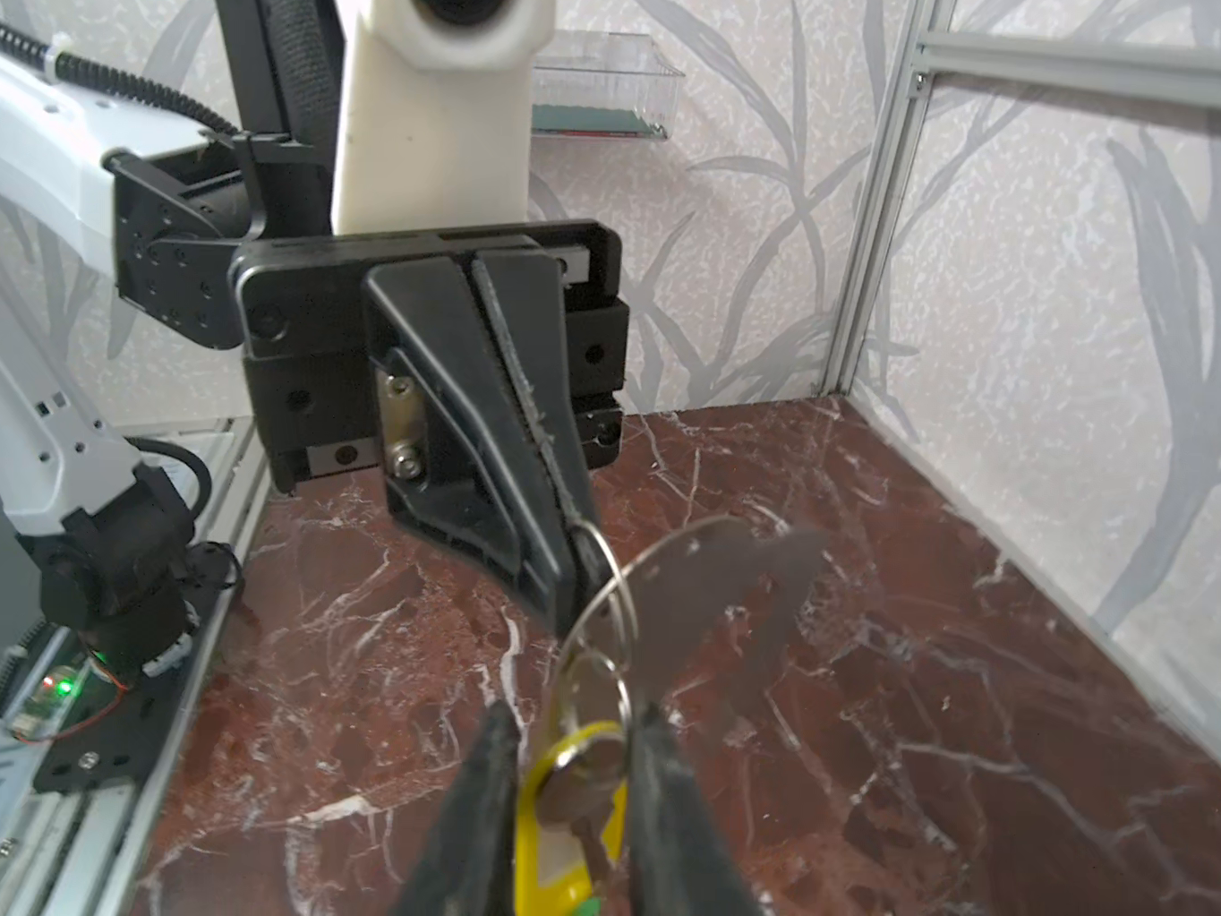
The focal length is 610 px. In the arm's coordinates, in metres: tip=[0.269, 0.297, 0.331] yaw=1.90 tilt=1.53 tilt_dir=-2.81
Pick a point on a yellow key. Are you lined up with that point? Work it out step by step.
Yellow key: pixel (545, 856)
Going straight down, the gripper lands at: (557, 729)
Error right in the picture ≈ -0.001 m
Error up in the picture ≈ -0.020 m
Picture right, in the arm's axes = (cos(yaw), sin(yaw)) = (cos(1.90), sin(1.90)) = (-0.323, 0.946)
Picture up, in the arm's axes = (-sin(yaw), cos(yaw)) = (-0.946, -0.323)
Move = error right × picture right + error up × picture up = -0.001 × (-0.323, 0.946) + (-0.020) × (-0.946, -0.323) = (0.019, 0.006) m
Goal = tip + move = (0.269, 0.297) + (0.019, 0.006) = (0.288, 0.303) m
Length of the move = √(0.019² + 0.006²) = 0.01992 m
Lined up (within 0.02 m)? 0.01992 < 0.02, so yes
